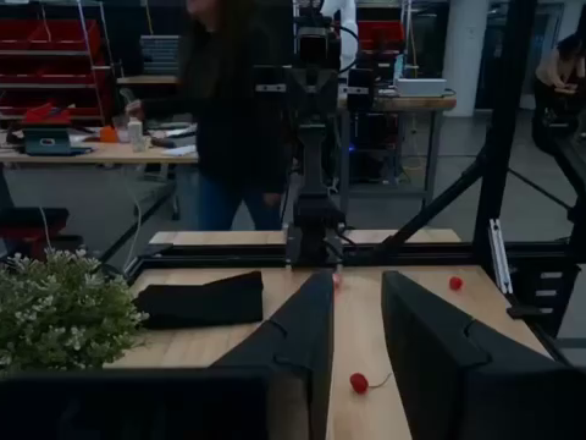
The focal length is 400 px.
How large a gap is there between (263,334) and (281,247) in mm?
829

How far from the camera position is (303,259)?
33.14 inches

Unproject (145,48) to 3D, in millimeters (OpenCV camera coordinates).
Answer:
(-1605, -1881, 4462)

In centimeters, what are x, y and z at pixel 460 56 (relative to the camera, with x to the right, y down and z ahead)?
(203.4, -197.4, 464.3)

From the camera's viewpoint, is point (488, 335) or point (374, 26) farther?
point (374, 26)

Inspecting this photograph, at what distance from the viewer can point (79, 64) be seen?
13.679 feet

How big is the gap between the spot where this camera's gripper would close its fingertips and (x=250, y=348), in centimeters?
5.0

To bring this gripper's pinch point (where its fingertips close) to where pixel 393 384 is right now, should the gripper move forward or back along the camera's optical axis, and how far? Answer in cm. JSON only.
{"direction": "forward", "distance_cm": 42.7}

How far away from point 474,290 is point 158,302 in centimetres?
59.0

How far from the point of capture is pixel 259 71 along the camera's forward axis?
23.62 inches

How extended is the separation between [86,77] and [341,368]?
4.54 m

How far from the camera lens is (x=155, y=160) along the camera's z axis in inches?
79.56

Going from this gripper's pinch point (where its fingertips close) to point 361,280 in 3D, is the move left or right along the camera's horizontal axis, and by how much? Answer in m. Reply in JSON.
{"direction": "right", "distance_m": 0.122}

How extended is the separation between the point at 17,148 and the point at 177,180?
3.619 feet

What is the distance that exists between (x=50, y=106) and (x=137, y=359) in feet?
8.34

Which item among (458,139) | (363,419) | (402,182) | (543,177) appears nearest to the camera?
(363,419)

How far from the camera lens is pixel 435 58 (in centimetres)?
465.0

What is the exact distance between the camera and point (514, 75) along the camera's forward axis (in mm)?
665

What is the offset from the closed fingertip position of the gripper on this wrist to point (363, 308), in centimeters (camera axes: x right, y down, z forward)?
(10.8, 13.9, 59.3)

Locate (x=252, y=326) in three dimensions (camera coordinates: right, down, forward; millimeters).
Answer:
(-67, 179, 665)

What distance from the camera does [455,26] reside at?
14.809ft

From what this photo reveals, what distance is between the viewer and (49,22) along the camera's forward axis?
13.253 ft

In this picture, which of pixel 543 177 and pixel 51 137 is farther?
pixel 543 177

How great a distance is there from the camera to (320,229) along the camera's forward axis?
0.83 m

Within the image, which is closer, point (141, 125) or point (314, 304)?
point (314, 304)

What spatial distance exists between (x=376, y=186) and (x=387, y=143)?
39.3cm

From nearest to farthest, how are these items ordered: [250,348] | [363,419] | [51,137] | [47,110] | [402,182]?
[250,348], [363,419], [51,137], [47,110], [402,182]
